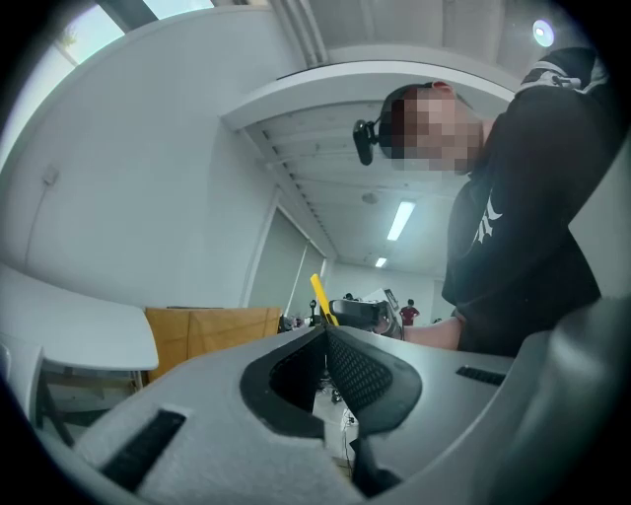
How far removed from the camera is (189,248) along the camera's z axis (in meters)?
1.050

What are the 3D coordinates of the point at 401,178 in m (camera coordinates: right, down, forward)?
(1.071, -0.928, 1.612)

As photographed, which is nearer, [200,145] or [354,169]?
[200,145]

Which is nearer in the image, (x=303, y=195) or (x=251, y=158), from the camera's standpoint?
(x=251, y=158)

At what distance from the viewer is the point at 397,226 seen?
2.103 m

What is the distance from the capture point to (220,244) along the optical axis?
135.6 cm

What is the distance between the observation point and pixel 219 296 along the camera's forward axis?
1395 mm

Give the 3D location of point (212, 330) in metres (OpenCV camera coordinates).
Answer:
(-1.043, 0.796, 1.210)

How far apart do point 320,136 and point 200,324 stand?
7.301 feet

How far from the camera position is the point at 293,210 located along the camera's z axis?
8.795 ft

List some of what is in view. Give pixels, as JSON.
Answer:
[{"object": "knife", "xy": [322, 300]}]

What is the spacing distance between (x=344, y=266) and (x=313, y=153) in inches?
179.37

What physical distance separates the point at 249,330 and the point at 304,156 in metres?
2.369

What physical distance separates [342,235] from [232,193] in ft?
9.451

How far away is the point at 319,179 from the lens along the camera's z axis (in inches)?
80.73

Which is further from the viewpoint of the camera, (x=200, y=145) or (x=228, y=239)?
(x=228, y=239)

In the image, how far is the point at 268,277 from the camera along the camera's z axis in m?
2.554

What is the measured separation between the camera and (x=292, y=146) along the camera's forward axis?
1558 mm
